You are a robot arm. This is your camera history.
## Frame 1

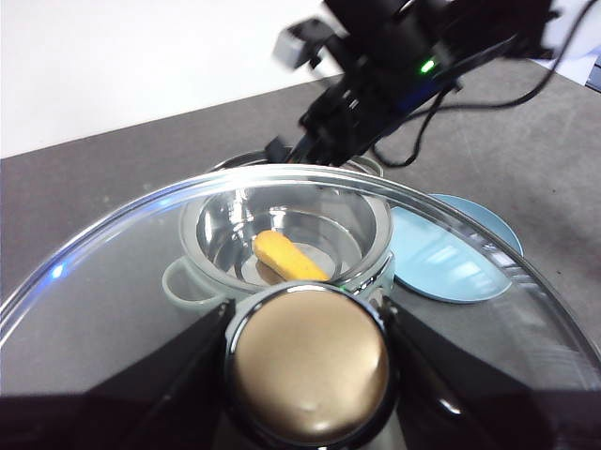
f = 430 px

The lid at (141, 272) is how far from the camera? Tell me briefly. The scene depth at the lid at (141, 272) is 554 millimeters.
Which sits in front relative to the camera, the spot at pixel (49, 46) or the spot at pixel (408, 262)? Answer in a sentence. Of the spot at pixel (408, 262) and the spot at pixel (49, 46), the one nearer the lens is the spot at pixel (408, 262).
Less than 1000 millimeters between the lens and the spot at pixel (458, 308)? yes
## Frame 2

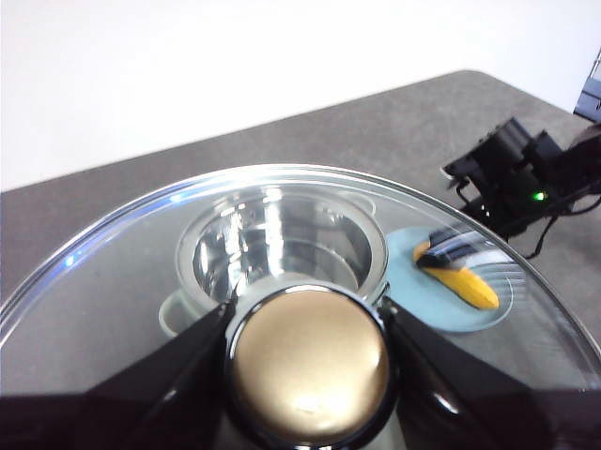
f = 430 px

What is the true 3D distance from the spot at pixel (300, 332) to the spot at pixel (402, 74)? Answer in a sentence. The Euclidean distance from the spot at pixel (300, 332) to the spot at pixel (402, 74) measures 1081 millimeters.
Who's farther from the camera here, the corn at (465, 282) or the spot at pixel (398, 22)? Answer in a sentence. Ranking the corn at (465, 282) and the spot at pixel (398, 22) by depth, the farther comes out as the spot at pixel (398, 22).
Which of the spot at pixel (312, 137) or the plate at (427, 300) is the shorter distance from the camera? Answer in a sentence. Between the spot at pixel (312, 137) and the plate at (427, 300), the one that comes first in depth is the plate at (427, 300).
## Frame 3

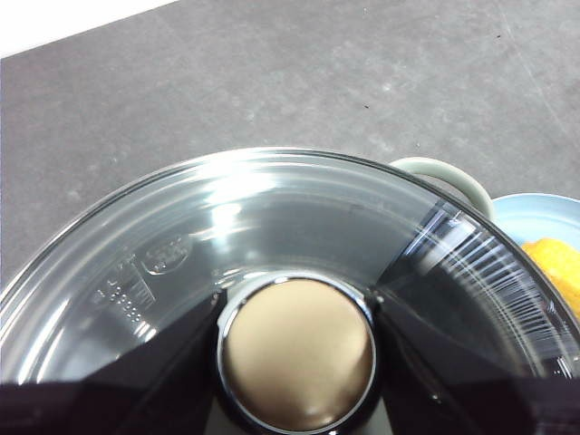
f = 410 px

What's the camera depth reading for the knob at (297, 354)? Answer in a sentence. By my estimate, the knob at (297, 354) is 96 millimeters from the camera.
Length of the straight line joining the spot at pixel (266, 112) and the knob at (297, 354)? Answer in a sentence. From the spot at pixel (266, 112) to the knob at (297, 354) it is 357 millimeters.
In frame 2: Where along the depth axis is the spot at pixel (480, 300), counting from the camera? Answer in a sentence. From where the picture was taken, the spot at pixel (480, 300) is about 549 millimeters away.
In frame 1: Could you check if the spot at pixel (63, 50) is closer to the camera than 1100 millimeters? yes
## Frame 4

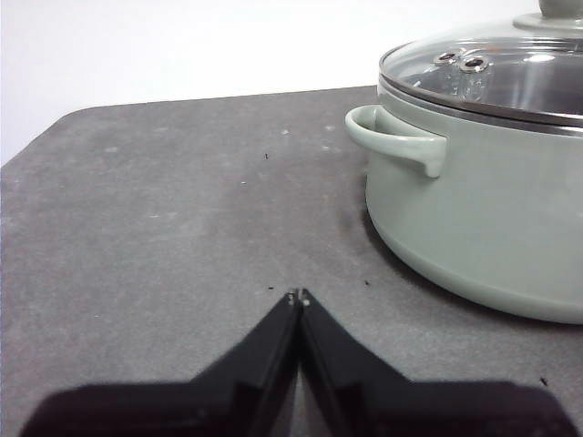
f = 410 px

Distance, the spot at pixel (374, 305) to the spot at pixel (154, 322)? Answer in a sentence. distance from the spot at pixel (374, 305) to the spot at pixel (154, 322) is roughly 152 millimeters
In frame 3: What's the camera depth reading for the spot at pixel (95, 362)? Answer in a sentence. The range from the camera to the spot at pixel (95, 362) is 175 millimeters.
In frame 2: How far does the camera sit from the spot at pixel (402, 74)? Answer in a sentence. The spot at pixel (402, 74) lies at roughly 1074 millimeters from the camera.
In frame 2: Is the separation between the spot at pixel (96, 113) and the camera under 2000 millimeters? yes
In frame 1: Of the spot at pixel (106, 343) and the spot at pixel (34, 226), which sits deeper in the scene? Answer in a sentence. Of the two, the spot at pixel (106, 343) and the spot at pixel (34, 226), the farther is the spot at pixel (34, 226).
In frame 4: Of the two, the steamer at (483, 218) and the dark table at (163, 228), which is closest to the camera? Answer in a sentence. Comparing how far the steamer at (483, 218) and the dark table at (163, 228) are from the camera, the nearer is the steamer.
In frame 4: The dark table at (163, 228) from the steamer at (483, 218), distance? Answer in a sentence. Between the dark table at (163, 228) and the steamer at (483, 218), the distance is 275 millimeters.
